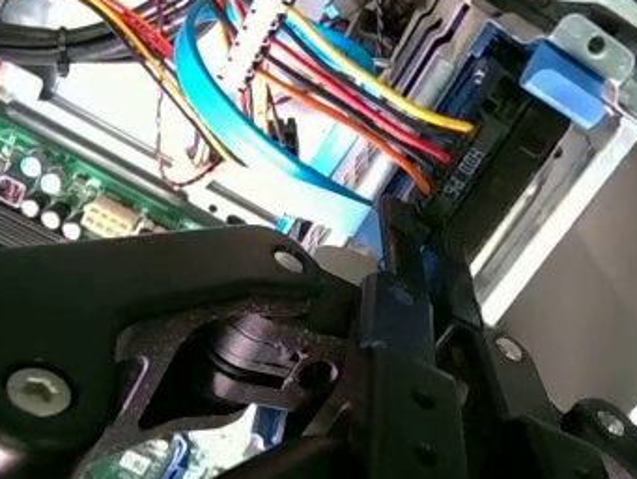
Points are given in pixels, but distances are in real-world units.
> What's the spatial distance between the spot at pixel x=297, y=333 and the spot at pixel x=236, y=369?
1.1 cm.
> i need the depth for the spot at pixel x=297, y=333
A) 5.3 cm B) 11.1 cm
B)
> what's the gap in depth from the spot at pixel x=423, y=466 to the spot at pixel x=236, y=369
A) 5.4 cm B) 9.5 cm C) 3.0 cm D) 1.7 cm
C)
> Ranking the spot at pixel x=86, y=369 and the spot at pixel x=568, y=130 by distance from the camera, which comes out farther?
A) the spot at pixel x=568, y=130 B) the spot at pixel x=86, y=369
A)
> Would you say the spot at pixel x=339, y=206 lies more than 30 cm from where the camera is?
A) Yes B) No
B)
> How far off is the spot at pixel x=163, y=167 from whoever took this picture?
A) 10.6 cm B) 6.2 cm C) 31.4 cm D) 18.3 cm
C)
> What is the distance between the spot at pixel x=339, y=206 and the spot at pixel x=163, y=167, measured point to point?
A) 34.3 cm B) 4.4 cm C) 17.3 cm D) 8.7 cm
C)
